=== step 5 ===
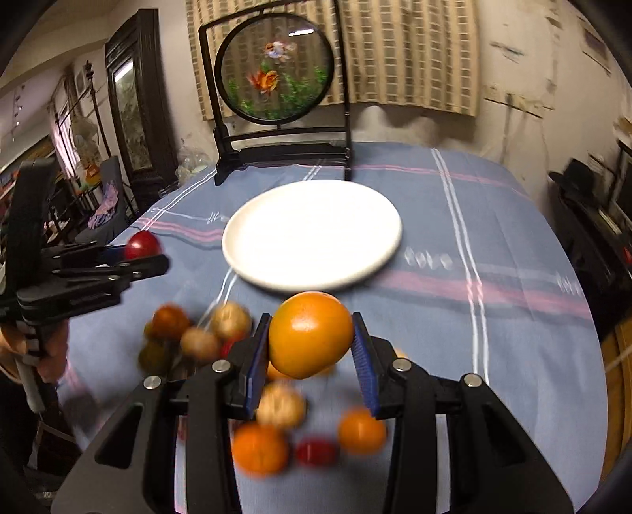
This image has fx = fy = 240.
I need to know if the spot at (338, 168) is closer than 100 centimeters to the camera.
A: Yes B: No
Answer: A
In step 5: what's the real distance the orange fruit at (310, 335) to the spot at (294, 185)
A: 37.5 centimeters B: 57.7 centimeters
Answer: A
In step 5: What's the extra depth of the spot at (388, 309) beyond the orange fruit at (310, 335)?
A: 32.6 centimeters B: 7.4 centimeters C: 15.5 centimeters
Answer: C
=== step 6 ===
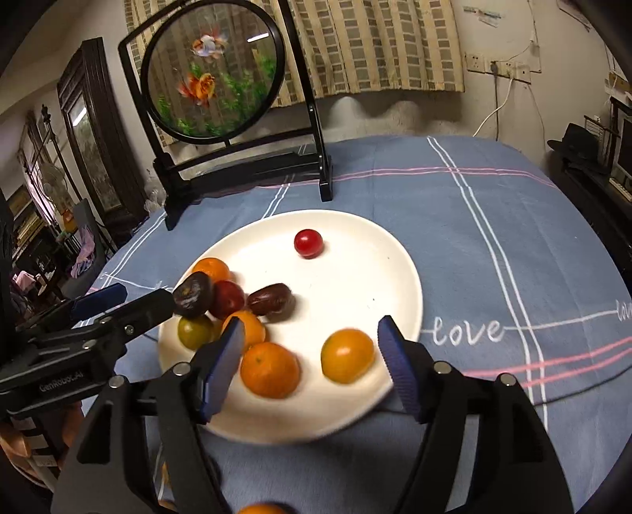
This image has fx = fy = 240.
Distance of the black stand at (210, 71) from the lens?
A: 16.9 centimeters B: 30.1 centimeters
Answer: B
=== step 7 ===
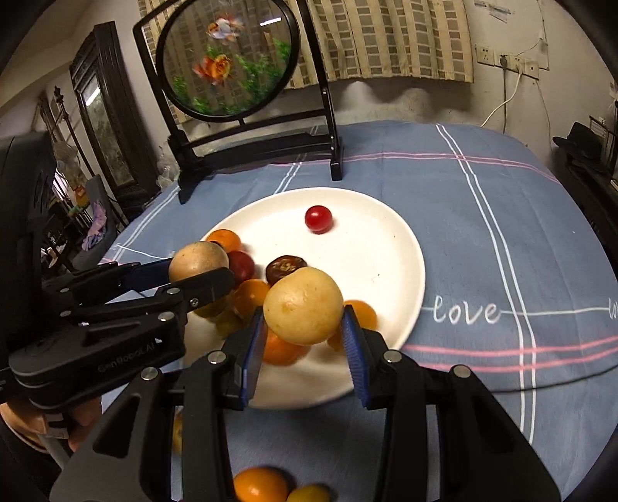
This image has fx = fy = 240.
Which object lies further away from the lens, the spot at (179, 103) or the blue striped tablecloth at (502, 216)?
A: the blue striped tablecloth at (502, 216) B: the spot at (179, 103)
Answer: B
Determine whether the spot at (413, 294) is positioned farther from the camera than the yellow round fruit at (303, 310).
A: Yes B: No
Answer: A
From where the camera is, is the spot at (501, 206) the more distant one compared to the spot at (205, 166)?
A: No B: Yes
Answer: A
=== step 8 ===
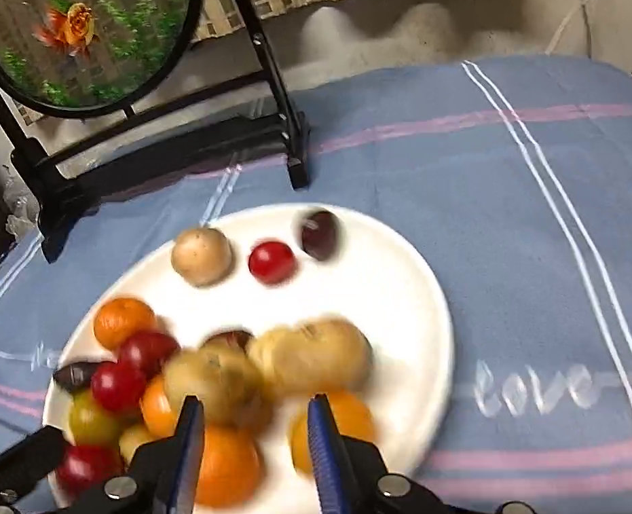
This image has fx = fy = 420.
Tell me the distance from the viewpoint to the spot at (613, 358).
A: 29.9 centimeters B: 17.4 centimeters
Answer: B
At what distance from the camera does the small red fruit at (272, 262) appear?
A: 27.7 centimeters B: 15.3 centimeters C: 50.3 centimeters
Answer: A
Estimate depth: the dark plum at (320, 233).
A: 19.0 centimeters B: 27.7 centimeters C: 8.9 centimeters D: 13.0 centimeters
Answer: B
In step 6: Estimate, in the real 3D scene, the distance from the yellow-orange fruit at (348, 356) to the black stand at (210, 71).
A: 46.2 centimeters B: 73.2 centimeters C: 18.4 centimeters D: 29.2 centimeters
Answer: A
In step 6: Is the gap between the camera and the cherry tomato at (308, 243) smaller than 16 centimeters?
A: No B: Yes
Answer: A
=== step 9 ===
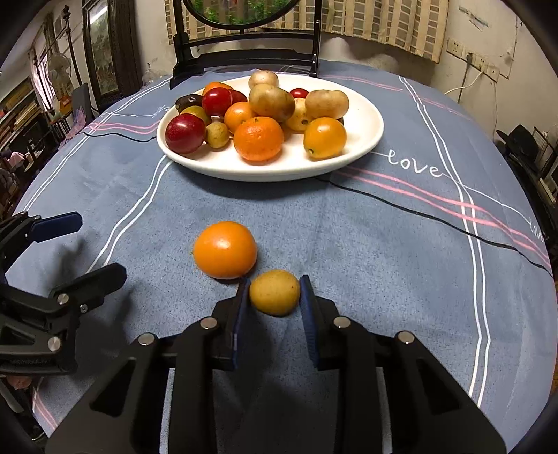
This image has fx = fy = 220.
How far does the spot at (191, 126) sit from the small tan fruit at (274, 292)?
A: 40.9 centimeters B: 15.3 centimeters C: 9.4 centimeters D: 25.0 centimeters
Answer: B
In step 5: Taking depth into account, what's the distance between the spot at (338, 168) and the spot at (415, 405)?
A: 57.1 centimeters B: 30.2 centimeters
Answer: A
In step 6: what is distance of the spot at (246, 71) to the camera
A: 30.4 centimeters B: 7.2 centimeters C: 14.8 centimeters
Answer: A
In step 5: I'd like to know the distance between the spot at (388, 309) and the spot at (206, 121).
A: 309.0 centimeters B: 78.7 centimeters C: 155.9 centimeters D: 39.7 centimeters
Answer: C
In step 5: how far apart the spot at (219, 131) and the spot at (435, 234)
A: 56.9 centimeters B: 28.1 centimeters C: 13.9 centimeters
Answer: A
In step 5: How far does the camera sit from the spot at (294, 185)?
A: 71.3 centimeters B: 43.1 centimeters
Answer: B
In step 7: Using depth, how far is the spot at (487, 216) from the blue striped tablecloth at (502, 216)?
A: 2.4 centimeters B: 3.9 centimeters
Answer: A
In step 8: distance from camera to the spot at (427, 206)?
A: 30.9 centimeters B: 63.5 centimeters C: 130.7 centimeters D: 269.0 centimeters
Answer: A
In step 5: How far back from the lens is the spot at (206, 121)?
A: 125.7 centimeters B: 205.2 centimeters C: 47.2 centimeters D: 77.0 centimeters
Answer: A
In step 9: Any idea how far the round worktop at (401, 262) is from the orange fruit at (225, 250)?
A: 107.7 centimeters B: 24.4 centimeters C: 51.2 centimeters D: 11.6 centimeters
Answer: D
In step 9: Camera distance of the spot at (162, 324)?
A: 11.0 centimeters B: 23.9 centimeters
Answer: A
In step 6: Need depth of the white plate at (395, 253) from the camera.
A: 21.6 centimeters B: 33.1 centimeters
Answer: A
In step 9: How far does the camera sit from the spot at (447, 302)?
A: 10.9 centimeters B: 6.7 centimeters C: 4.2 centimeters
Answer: A
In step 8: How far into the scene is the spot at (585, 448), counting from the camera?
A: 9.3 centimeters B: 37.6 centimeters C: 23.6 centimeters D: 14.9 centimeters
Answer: D
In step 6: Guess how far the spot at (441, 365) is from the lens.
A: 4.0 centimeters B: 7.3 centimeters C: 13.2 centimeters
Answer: B
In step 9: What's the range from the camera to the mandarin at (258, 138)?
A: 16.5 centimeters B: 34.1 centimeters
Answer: A
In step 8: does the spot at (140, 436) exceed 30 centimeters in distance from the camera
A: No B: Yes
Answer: A
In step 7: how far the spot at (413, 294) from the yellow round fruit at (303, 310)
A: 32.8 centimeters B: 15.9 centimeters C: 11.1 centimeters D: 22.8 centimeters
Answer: C
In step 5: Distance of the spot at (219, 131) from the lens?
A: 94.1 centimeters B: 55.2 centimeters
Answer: B
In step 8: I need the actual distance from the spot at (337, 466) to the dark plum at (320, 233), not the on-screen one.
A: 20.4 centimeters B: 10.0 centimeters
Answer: A
